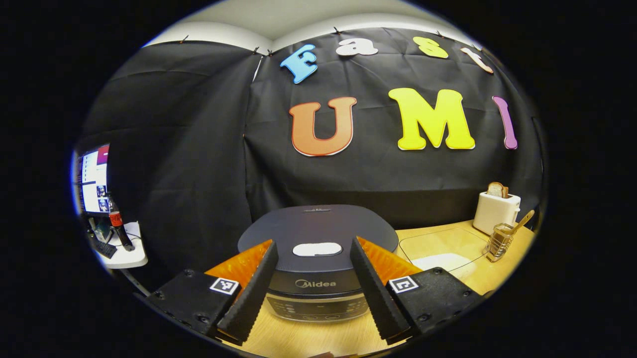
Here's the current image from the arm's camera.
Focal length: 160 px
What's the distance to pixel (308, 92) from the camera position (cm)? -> approximately 65.1 cm
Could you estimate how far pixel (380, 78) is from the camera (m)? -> approximately 0.492 m
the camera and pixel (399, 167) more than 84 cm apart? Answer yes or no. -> no
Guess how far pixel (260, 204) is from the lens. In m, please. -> approximately 0.735 m
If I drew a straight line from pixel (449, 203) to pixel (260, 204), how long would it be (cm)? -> approximately 84.3 cm
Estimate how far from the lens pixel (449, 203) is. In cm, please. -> approximately 44.1 cm
